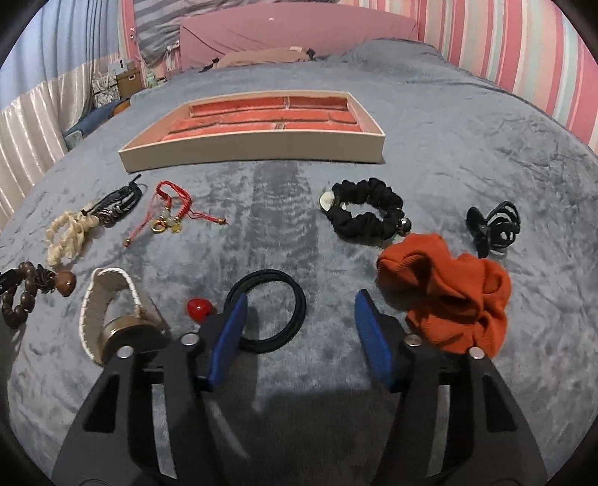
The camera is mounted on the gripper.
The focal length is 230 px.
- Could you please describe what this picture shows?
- A two-fingered gripper is over a grey bed cover on which hair ties, bracelets, a watch and a shallow box with a red interior are laid out.
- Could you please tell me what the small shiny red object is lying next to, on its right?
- A plain black ring-shaped band
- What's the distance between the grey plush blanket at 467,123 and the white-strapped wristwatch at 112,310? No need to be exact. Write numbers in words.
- Twenty-three inches
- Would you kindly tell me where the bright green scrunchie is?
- The scrunchie on the right is orange-red, not green.
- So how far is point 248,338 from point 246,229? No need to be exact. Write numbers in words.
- Three inches
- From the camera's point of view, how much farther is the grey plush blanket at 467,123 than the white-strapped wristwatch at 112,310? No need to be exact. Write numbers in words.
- Eight inches
